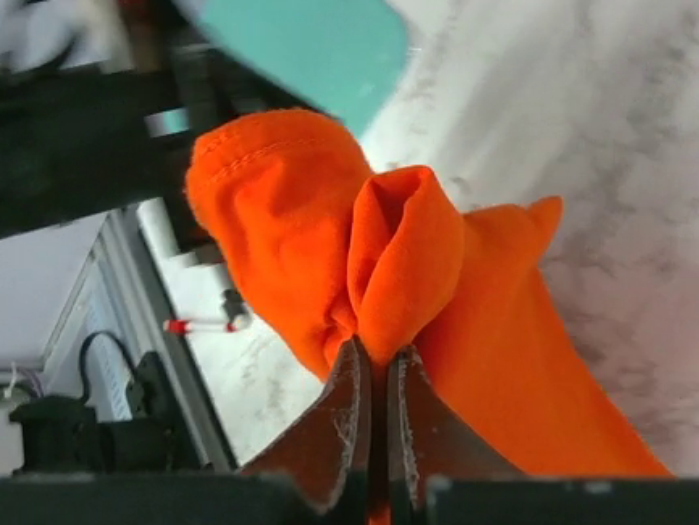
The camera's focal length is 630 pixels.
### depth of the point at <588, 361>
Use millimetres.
313

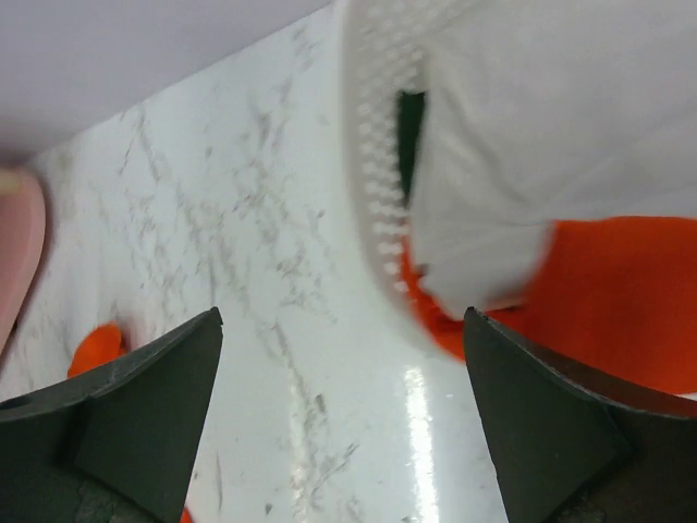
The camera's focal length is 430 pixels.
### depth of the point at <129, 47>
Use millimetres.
383

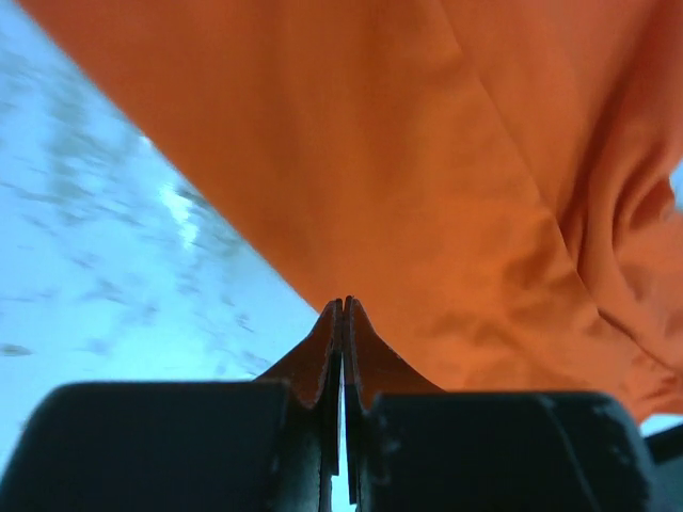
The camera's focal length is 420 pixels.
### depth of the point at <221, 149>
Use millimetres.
159

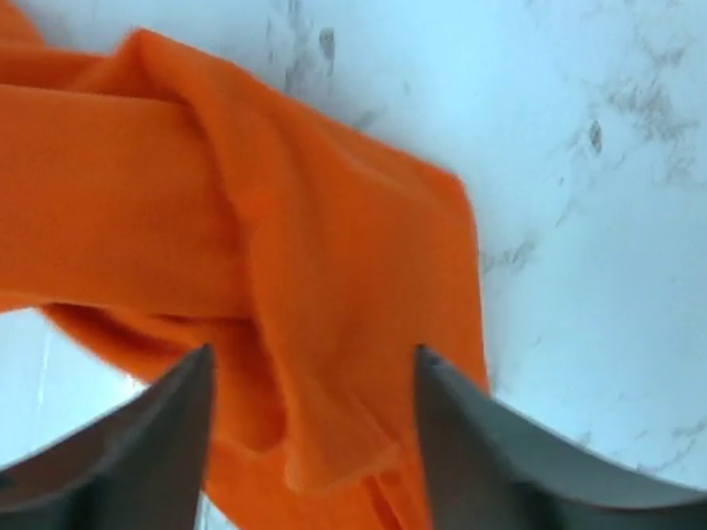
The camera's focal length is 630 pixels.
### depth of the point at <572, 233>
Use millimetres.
285

